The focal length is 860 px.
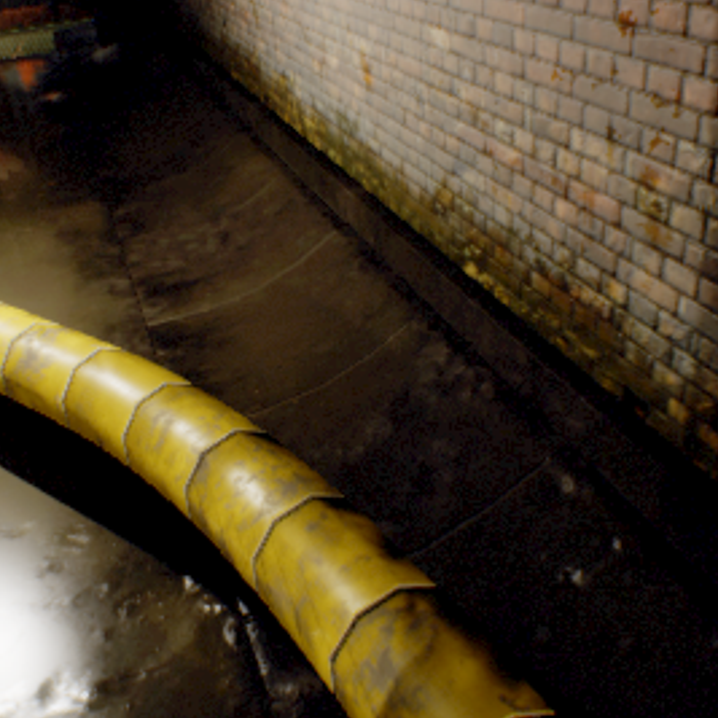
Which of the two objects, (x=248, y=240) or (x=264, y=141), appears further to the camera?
(x=264, y=141)

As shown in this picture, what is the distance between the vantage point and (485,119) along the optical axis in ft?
11.8

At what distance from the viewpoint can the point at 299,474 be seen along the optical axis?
9.63ft

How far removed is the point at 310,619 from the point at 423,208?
255 cm

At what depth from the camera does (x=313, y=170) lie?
5904mm

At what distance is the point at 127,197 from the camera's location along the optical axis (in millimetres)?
7209

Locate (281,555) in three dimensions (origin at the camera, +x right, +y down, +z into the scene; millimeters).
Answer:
(-252, 604, 2672)

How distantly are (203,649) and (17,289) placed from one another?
3797 millimetres

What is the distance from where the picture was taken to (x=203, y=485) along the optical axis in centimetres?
302

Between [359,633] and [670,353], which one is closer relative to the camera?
[359,633]

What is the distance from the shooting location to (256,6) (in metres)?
6.71

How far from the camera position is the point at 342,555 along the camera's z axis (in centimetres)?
257

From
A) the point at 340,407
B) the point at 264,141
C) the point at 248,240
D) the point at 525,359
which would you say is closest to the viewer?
the point at 525,359

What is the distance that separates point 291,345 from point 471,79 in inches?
69.4

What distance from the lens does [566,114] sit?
3042 mm

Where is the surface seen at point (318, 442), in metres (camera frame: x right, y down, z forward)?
(-0.20, 0.38, 3.98)

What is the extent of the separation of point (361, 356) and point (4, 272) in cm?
342

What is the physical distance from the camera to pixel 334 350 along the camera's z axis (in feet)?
14.8

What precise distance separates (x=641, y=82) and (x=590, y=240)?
632 millimetres

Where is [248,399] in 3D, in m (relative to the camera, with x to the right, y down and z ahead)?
(-0.58, 0.20, 4.39)

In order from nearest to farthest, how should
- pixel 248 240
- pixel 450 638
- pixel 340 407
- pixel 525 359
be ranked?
pixel 450 638 < pixel 525 359 < pixel 340 407 < pixel 248 240

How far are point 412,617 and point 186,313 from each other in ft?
10.8

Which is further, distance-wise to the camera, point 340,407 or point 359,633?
point 340,407
